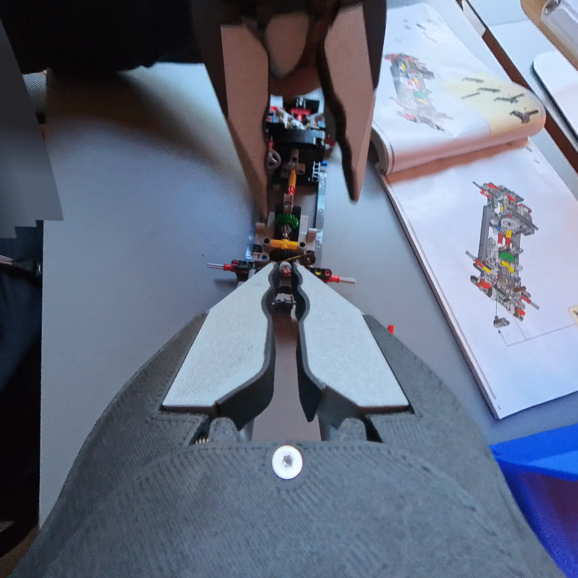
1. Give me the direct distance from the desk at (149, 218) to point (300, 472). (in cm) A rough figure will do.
roughly 28 cm
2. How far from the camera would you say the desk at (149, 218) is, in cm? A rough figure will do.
26 cm from the camera.
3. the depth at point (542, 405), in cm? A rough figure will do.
22 cm or so.
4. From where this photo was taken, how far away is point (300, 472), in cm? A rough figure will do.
It's about 5 cm away.
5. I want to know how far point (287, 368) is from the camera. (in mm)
About 217 mm.
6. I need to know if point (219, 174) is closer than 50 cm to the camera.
yes
